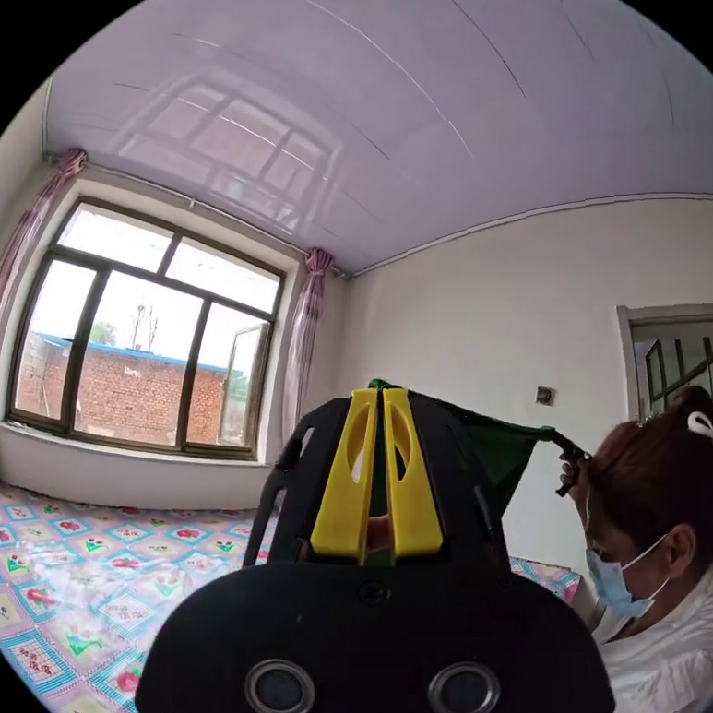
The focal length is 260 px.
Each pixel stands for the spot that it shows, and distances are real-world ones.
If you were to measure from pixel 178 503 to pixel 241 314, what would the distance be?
172.4cm

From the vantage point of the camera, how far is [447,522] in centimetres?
5.8

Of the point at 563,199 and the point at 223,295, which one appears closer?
the point at 563,199

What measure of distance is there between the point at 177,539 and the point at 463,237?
2.894 meters

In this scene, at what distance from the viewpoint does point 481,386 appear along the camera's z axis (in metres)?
1.499

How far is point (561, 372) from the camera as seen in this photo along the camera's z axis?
1.161 meters

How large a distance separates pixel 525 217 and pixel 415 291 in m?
1.053

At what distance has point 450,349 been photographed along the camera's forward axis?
173.6 cm

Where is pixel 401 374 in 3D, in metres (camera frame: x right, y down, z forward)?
(0.351, 0.133, 2.002)

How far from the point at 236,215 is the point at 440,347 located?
202.6 cm

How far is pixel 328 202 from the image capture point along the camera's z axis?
5.920 feet

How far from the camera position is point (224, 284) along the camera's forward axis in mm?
2285

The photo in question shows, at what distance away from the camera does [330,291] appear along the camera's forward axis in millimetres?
2670

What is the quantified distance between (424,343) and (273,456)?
1.580 metres

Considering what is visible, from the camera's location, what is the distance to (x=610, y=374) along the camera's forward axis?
0.953m

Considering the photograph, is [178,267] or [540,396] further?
[178,267]

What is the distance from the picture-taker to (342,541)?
0.188 ft

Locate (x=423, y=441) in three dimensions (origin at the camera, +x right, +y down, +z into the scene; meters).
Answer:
(0.024, 0.030, 0.086)

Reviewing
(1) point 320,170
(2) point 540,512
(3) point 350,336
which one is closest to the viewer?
(2) point 540,512

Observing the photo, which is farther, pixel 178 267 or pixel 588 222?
pixel 178 267

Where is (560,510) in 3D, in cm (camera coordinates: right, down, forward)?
(115.2, 84.1, 99.6)

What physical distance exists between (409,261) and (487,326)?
1027mm

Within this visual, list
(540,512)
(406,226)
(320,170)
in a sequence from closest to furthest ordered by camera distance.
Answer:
(540,512) < (320,170) < (406,226)
